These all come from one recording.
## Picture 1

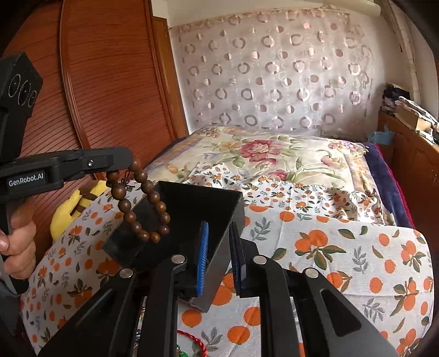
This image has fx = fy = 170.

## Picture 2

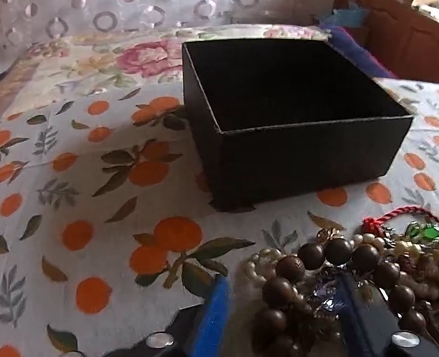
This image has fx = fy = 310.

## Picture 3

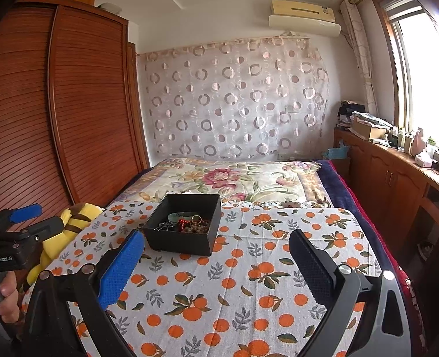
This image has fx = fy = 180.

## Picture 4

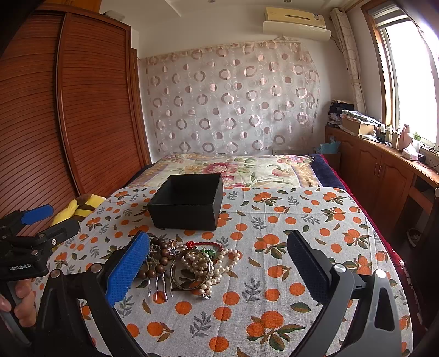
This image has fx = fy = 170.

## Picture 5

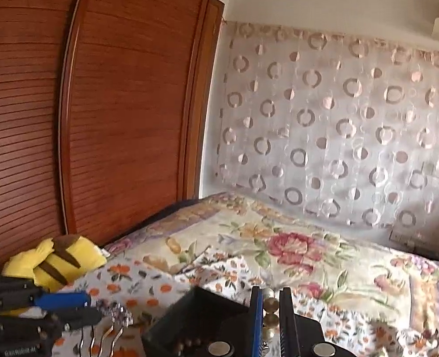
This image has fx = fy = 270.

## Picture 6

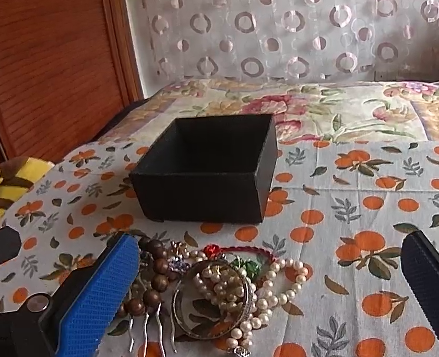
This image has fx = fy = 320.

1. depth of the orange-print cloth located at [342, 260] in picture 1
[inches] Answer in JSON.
{"estimate_in": 5.6}
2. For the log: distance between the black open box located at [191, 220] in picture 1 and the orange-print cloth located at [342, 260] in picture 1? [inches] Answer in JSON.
{"estimate_in": 8.2}
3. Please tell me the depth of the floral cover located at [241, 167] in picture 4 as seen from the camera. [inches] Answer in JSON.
{"estimate_in": 49.3}
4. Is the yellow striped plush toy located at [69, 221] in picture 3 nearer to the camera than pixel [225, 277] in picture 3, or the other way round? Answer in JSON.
{"estimate": "pixel [225, 277] in picture 3"}
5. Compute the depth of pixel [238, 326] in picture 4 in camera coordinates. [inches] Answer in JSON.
{"estimate_in": 5.6}
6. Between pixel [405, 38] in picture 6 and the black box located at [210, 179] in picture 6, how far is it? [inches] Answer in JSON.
{"estimate_in": 80.3}
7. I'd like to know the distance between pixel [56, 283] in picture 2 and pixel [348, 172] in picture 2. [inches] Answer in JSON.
{"estimate_in": 7.5}
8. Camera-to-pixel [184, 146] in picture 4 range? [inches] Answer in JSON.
{"estimate_in": 89.5}
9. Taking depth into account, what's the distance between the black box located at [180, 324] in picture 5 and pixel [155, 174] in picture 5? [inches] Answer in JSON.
{"estimate_in": 40.7}
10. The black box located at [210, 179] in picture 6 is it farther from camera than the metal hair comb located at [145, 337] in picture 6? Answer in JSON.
{"estimate": true}
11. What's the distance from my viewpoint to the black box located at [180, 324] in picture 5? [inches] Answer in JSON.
{"estimate_in": 13.7}
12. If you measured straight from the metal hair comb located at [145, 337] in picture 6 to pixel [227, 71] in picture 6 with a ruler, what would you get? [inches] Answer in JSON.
{"estimate_in": 86.1}
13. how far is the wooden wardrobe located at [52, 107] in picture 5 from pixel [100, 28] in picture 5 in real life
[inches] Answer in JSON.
{"estimate_in": 13.0}
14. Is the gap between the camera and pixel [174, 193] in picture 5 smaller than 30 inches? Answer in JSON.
{"estimate": false}
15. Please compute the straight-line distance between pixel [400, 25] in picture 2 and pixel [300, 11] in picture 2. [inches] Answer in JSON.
{"estimate_in": 30.1}
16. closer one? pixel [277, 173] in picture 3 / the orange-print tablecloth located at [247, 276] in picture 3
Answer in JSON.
{"estimate": "orange-print tablecloth located at [247, 276] in picture 3"}
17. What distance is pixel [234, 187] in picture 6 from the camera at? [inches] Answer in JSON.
{"estimate_in": 10.9}
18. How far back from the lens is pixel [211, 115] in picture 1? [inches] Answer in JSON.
{"estimate_in": 81.0}
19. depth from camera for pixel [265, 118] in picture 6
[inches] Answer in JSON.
{"estimate_in": 14.2}
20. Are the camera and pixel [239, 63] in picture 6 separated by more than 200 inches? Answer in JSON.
{"estimate": false}
